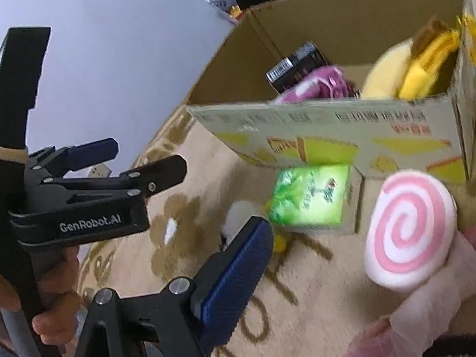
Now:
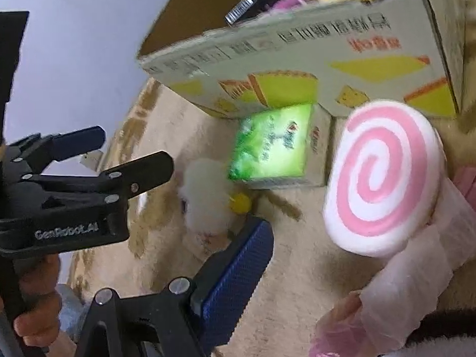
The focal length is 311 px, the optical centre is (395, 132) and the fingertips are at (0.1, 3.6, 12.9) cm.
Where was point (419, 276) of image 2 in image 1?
[437, 303]
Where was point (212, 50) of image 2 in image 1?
[271, 114]
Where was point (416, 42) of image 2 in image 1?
[443, 130]
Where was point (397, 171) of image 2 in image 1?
[423, 226]
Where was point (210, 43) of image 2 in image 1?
[271, 110]
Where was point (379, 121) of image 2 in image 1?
[410, 187]
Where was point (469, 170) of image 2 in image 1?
out of view
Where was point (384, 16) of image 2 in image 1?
[423, 113]
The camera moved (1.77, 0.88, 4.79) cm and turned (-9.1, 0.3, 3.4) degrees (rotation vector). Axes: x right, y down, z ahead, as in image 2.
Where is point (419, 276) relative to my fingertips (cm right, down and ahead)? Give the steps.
Same point in image 1: (437, 303)
Lens distortion: too large to triangulate
Depth by eye ≈ 12.0 cm
Right of the camera ≈ 1.0 cm
Down from the camera ≈ 6.0 cm
Offset = (right, down, depth) - fingertips = (1.0, 6.0, 12.0) - (0.1, 3.6, 12.9) = (0.9, 2.4, -0.9) cm
Would closing now pinch that exact spot? no
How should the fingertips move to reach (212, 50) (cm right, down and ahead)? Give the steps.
Same point in image 1: (271, 114)
Lens distortion: too large to triangulate
Depth by eye ≈ 15.7 cm
Right of the camera ≈ -10.9 cm
Down from the camera ≈ -4.9 cm
Offset = (right, down, depth) - fingertips = (-10.9, -4.9, 15.7) - (0.1, 3.6, 12.9) = (-11.0, -8.5, 2.8) cm
Would closing now pinch that exact spot? no
